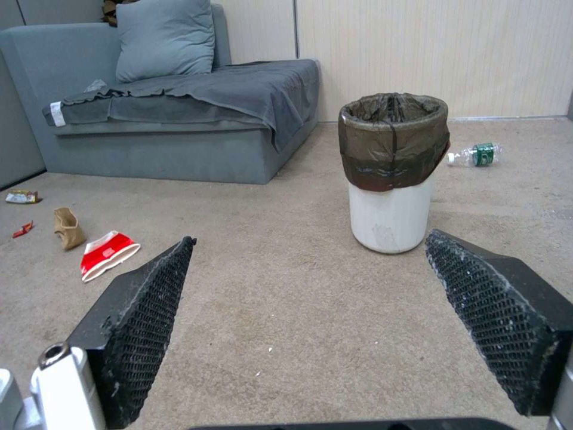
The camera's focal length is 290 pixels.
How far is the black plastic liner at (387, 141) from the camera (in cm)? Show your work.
Physical span: about 25.3 cm
Opposite edges: (339, 145), (448, 138)
Span in the image = sqrt((448 - 339)^2 + (145 - 138)^2) = 109 px
Depth = focal length * physical span / span in the image = 290 * 25.3 / 109 = 67.3 cm
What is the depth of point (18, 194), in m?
1.35
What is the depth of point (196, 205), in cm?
111.5
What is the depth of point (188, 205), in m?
1.12
